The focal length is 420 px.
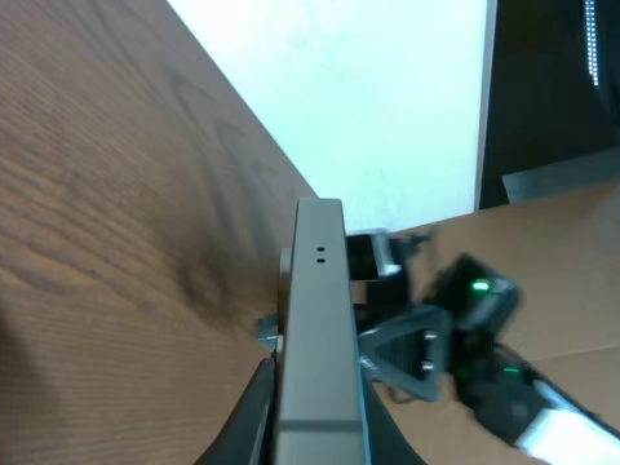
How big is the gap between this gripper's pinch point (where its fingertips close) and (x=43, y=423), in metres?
0.20

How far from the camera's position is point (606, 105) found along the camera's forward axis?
0.89m

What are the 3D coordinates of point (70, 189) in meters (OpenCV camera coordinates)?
(-0.157, -0.028, 0.279)

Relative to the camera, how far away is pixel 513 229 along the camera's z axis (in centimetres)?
109.2

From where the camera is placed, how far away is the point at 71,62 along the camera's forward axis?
12.06 inches

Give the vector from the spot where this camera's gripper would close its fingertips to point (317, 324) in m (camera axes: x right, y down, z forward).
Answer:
(-0.001, -0.016, -0.012)

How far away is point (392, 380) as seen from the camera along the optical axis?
270 millimetres

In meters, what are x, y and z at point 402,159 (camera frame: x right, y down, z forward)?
(0.191, -0.151, 0.863)

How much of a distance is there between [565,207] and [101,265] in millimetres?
1122

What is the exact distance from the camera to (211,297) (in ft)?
1.37

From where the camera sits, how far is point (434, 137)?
807 millimetres

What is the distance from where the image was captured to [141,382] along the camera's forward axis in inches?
11.79

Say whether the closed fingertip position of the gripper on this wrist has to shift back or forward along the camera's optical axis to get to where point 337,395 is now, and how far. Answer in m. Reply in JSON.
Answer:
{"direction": "back", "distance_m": 0.025}

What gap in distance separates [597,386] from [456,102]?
2.315 feet

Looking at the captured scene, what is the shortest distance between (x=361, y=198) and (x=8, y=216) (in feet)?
2.71

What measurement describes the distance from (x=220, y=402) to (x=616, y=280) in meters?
0.99

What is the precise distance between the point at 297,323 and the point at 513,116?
0.95 metres

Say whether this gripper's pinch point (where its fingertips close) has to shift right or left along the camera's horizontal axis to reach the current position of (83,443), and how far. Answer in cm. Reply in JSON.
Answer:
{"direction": "left", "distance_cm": 13.3}

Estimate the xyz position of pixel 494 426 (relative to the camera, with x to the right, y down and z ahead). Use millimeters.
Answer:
(161, 170, 358)

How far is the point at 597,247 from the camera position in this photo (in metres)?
1.00

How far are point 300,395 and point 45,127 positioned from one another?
27.8 cm

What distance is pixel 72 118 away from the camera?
11.62 inches

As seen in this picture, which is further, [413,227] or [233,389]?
[413,227]

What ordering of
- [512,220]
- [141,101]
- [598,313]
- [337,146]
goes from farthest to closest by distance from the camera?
[512,220]
[598,313]
[337,146]
[141,101]

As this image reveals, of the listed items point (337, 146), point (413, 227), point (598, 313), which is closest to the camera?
point (337, 146)

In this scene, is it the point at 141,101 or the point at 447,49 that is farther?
the point at 447,49

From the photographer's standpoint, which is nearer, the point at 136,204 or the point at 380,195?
the point at 136,204
